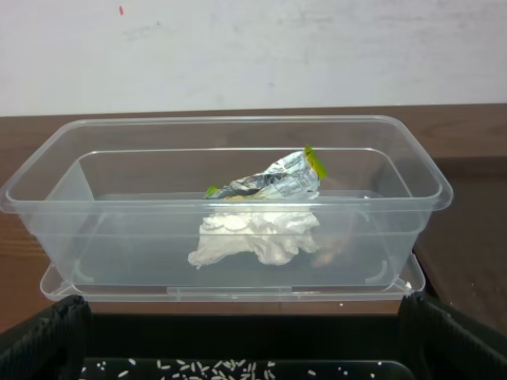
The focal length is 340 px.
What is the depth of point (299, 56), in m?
0.56
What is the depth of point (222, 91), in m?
0.59
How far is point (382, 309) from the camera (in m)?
0.27
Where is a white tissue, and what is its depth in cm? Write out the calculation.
Pixel: (269, 233)
Edges: (200, 240), (311, 236)
Apparent span = √((311 − 200)² + (240 − 236)²) = 111 px
True span ≈ 8.0 cm
Depth = focal length × true span ÷ apparent span = 340 × 8.0 ÷ 111 = 24.5 cm
